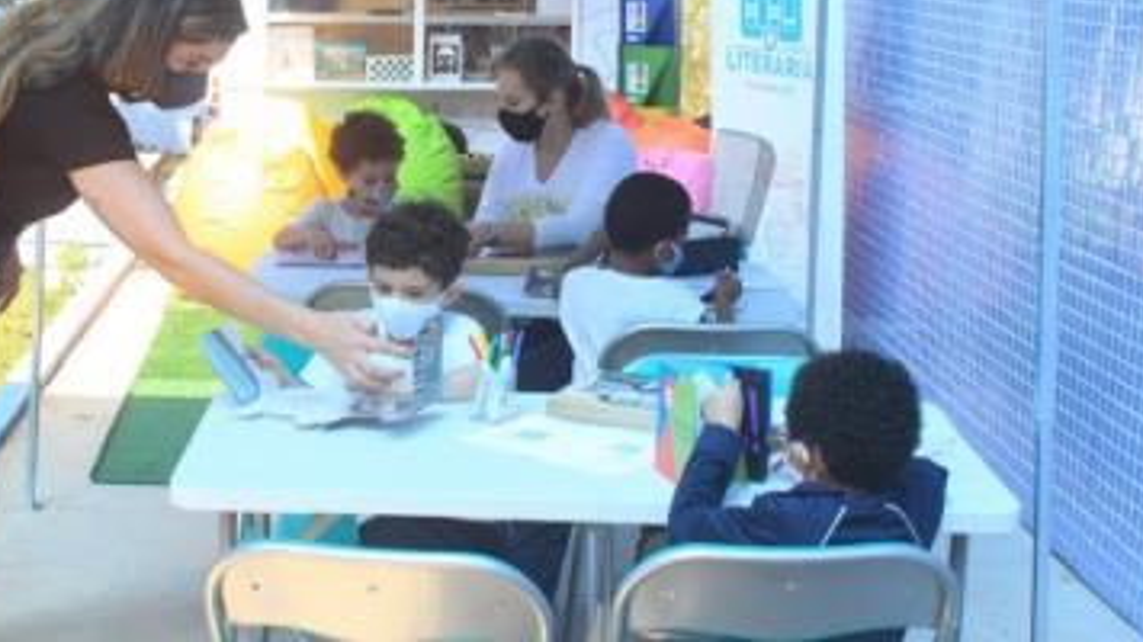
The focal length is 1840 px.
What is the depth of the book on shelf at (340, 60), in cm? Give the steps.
Edges: (314, 60), (366, 60)
Real span ≈ 29.1 cm
Span in pixels = 366 - 314 = 52 px
Depth = focal length · real span / span in pixels = 1840 · 29.1 / 52 = 1029.7 cm
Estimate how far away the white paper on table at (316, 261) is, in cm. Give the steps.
Edges: (272, 260), (364, 258)
Real span ≈ 24.9 cm
Span in pixels = √((364 - 272)² + (260 - 258)²) = 92 px
Depth = focal length · real span / span in pixels = 1840 · 24.9 / 92 = 498.0 cm
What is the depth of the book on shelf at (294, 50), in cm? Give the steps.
Edges: (290, 25), (290, 82)
Real span ≈ 32.4 cm
Span in pixels = 82 - 25 = 57 px
Depth = focal length · real span / span in pixels = 1840 · 32.4 / 57 = 1045.9 cm
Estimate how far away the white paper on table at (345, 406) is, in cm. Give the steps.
Edges: (241, 406), (425, 409)
Real span ≈ 31.2 cm
Span in pixels = √((425 - 241)² + (409 - 406)²) = 184 px
Depth = focal length · real span / span in pixels = 1840 · 31.2 / 184 = 312.0 cm
